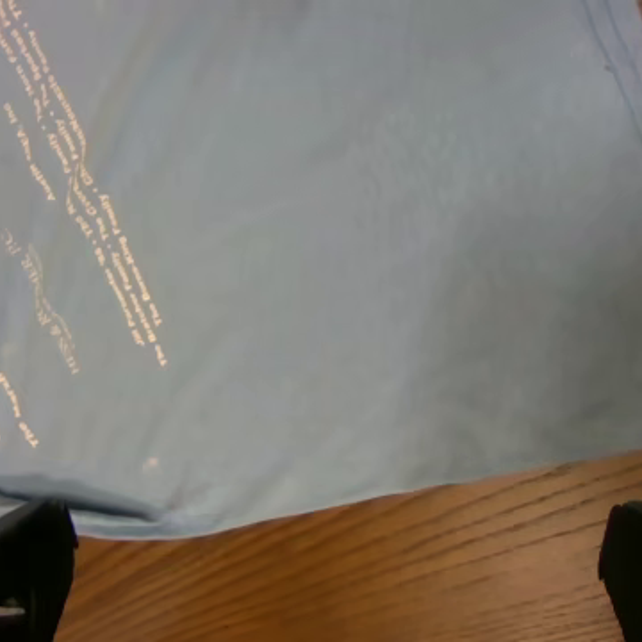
> Along the approach direction, how far is the T-shirt at (238, 264) past the fingertips? No need to be exact.
19 cm in the pointing direction.
> Left of the end effector or right of it, where's the T-shirt at (238, 264)?
Looks like left.
